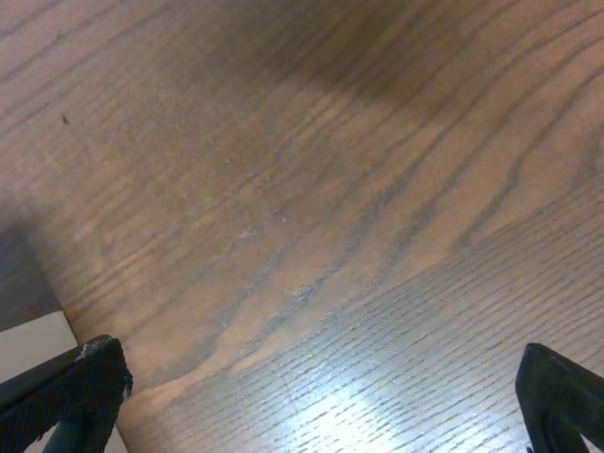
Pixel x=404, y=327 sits 0.21 m from the camera.
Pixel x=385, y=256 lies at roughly 0.21 m from the camera.
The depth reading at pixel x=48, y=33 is 0.24 m.
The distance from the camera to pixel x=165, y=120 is 0.23 m.
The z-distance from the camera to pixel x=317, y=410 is 0.23 m.
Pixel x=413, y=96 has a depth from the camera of 0.21 m.
